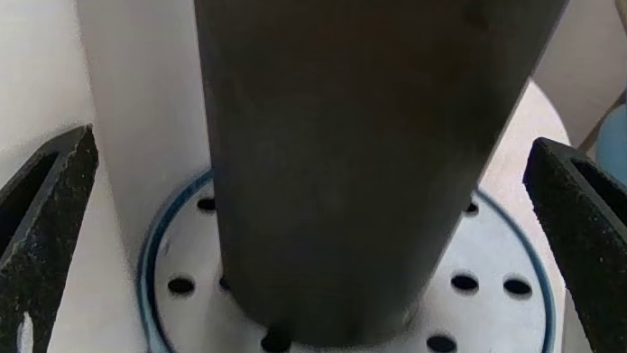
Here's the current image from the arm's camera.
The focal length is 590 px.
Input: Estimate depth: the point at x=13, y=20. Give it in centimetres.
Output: About 11.5 cm.
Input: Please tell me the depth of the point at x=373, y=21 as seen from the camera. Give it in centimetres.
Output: 9.6 cm, roughly.
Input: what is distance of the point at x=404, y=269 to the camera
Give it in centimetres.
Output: Roughly 15.0 cm from the viewpoint.
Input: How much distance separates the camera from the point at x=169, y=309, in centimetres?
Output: Looks like 17.5 cm.
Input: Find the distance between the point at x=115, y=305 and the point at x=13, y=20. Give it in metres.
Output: Somewhere around 0.089 m.
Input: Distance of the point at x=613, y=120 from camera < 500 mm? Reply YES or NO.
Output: NO.
